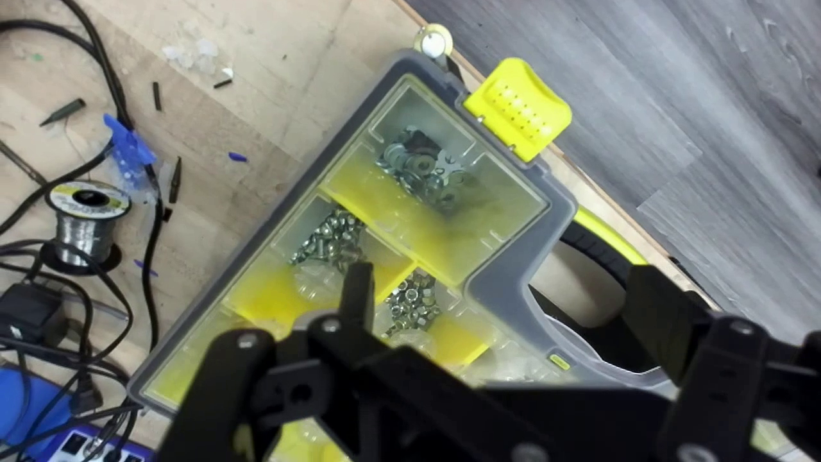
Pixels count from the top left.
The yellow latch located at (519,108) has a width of 2 in.
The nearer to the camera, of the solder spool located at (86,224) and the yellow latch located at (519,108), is the yellow latch.
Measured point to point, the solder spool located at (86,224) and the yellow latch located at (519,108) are 13 in apart.
